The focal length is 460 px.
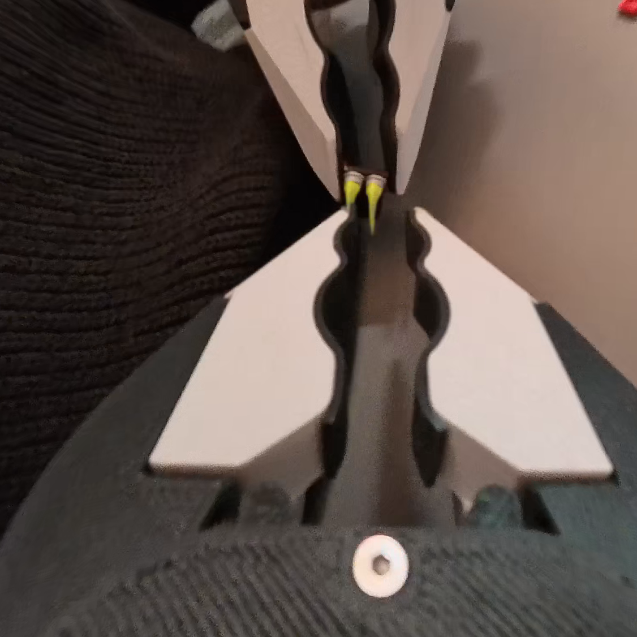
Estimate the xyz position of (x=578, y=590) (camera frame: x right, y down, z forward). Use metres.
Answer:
(0.028, 0.028, 0.049)

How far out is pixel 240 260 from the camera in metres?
0.174

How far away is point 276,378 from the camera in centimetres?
8.1

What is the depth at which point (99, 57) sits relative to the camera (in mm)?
180

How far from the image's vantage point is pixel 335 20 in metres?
0.265

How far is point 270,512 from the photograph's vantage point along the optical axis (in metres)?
0.063

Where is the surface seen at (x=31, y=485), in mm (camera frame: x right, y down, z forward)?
(-77, 44, 148)

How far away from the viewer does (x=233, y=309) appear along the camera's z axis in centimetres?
9.5

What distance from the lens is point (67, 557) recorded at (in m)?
0.064

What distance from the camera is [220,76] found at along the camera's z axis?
218mm

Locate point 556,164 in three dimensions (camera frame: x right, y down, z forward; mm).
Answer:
(88, -57, 151)

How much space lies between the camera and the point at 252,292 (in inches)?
3.88
